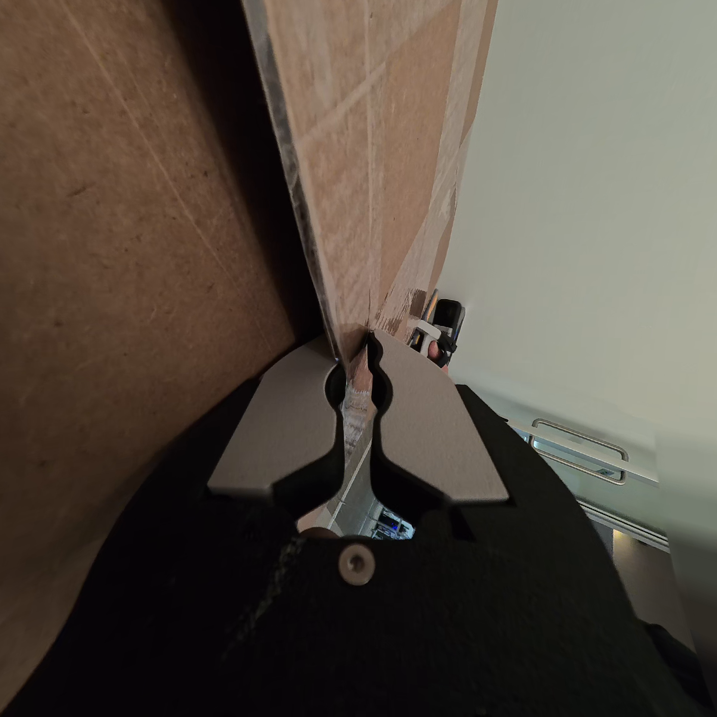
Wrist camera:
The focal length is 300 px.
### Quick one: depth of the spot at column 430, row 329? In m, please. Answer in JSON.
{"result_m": 0.455}

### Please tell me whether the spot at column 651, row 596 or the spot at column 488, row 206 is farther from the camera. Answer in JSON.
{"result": "spot at column 651, row 596"}

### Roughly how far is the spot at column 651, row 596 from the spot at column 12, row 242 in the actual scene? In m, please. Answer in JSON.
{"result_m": 4.593}

